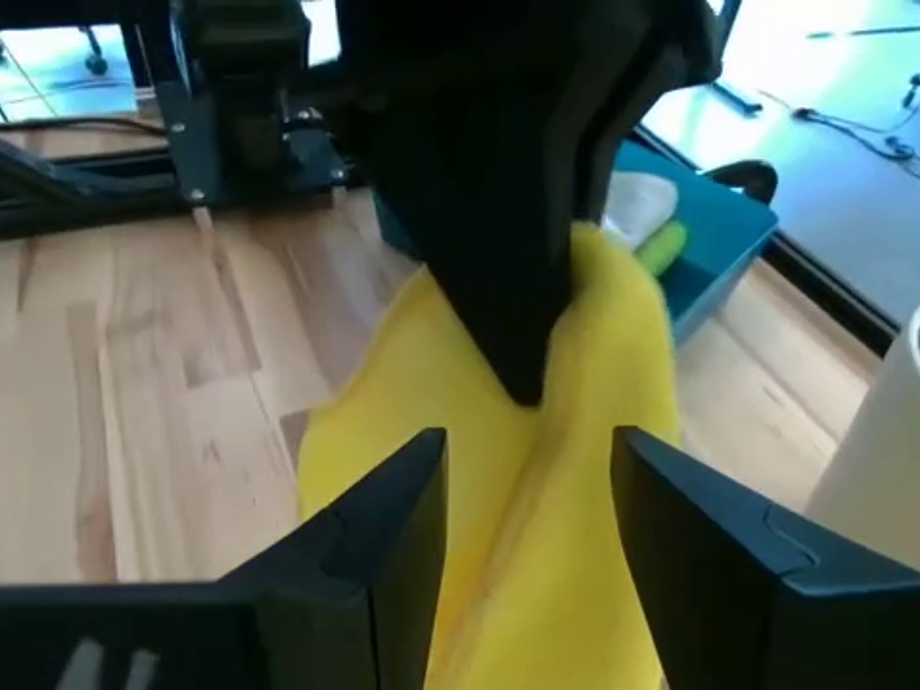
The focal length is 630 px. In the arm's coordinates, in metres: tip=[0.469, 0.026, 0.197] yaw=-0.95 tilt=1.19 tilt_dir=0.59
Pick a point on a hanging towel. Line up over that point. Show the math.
Hanging towel: pixel (518, 432)
Going straight down, the gripper lands at: (520, 520)
Offset right in the image: about 0.000 m
Offset up in the image: about 0.023 m
Image right, in the arm's axes = (cos(yaw), sin(yaw)) = (cos(-0.95), sin(-0.95)) = (0.582, -0.813)
Image up, in the arm's axes = (-sin(yaw), cos(yaw)) = (0.813, 0.582)
Move = offset right * image right + offset up * image up = 0.000 * (0.582, -0.813) + 0.023 * (0.813, 0.582) = (0.019, 0.013) m
Target = tip + move = (0.469, 0.026) + (0.019, 0.013) = (0.488, 0.039) m
Distance to move = sqrt(0.019^2 + 0.013^2) = 0.023 m
Lined up already (within 0.02 m)? 0.023 >= 0.02, so no
